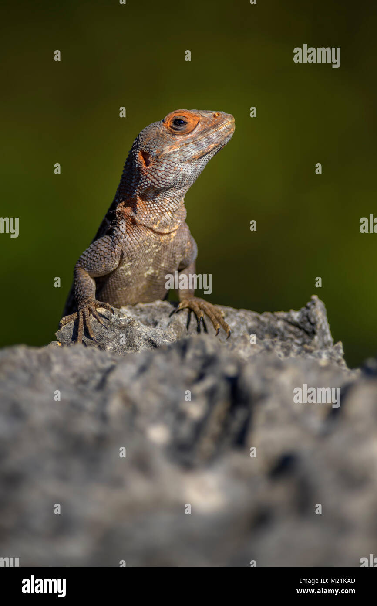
Operator: What distance is the lizard at (150, 222) from the camera at? [millimetres] Number only.
Robot: 375
